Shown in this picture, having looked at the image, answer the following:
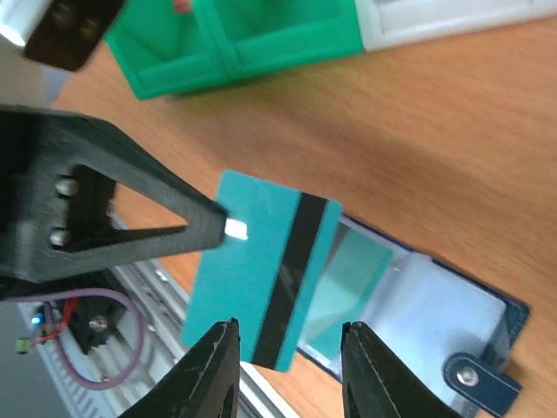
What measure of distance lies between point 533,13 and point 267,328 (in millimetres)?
246

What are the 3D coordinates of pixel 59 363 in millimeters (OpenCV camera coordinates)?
(-224, 158, 389)

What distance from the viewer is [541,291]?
0.698 ft

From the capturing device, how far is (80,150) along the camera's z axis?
0.472 feet

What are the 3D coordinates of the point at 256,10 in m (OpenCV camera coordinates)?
(-0.020, -0.184, 0.348)

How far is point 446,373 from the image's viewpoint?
0.200 m

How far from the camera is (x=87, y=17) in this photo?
0.151 metres

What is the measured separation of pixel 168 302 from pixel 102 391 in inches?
4.02

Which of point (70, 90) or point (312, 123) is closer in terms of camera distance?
point (312, 123)

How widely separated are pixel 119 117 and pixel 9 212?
33.4 centimetres

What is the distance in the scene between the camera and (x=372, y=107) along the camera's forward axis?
0.962 ft

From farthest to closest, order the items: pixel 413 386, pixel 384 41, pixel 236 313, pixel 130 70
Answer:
1. pixel 130 70
2. pixel 384 41
3. pixel 236 313
4. pixel 413 386

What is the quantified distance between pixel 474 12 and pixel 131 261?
251 millimetres

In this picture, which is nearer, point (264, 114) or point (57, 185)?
point (57, 185)

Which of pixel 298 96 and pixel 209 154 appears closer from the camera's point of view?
pixel 298 96

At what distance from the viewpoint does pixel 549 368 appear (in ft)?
0.665

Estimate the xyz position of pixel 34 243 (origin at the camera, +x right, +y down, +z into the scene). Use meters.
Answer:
(-0.095, 0.013, 0.148)

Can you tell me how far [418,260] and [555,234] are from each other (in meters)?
0.079

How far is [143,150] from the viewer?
171 millimetres

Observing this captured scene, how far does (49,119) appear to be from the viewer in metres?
0.140

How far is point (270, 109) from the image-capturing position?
342 mm

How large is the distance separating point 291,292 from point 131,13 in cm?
34.5

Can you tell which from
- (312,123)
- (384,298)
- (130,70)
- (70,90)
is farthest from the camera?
(70,90)
